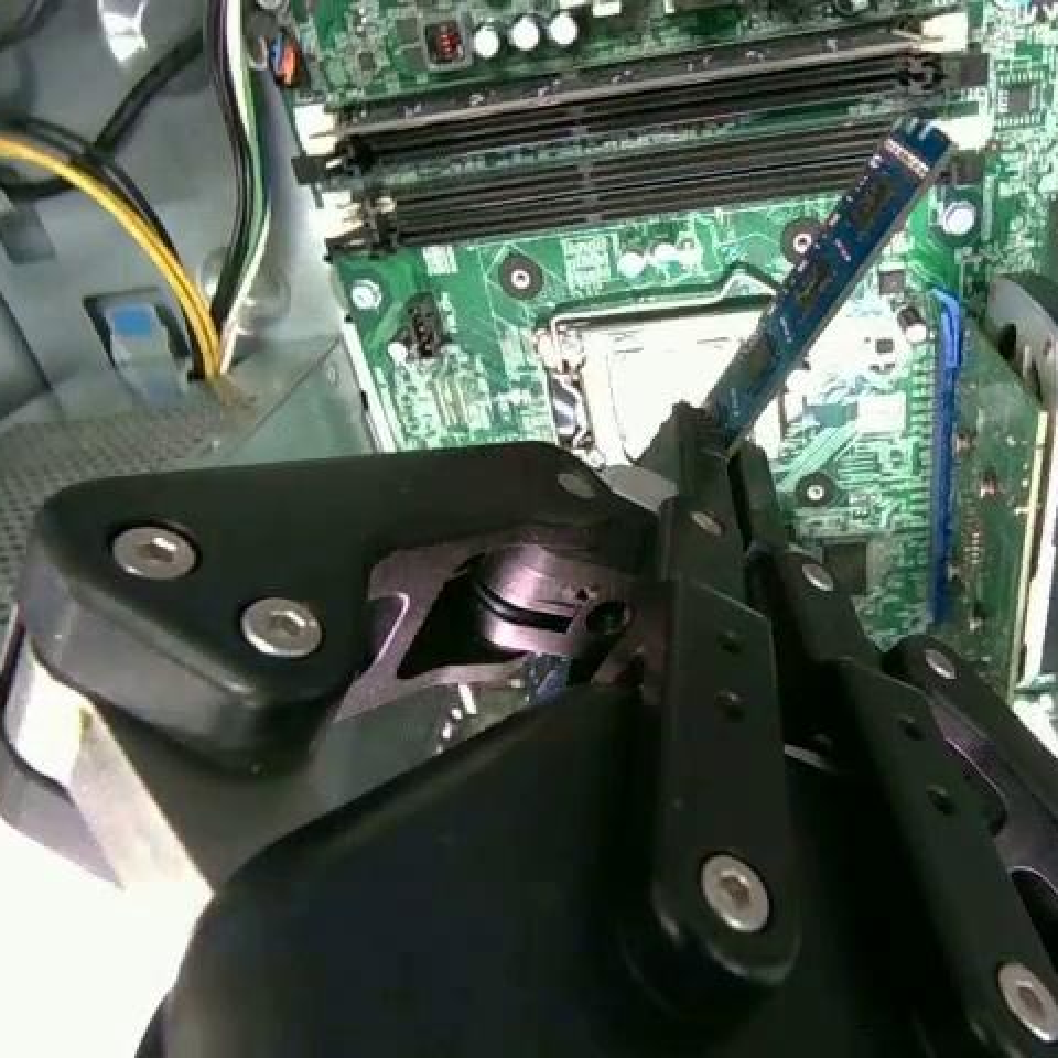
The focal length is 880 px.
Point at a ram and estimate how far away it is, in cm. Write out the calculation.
Pixel: (832, 265)
Edges: (719, 419), (934, 125)
Apparent size = √((934 - 719)² + (419 - 125)²) = 364 px
Physical size ≈ 6.1 cm
Depth = focal length × physical size / apparent size = 880 × 6.1 / 364 = 14.7 cm
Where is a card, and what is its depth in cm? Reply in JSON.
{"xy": [1041, 508], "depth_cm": 18.3}
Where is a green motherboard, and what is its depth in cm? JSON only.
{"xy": [492, 298], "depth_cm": 23.9}
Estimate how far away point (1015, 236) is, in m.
0.22
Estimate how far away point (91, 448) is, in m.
0.21
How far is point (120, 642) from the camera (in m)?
0.07
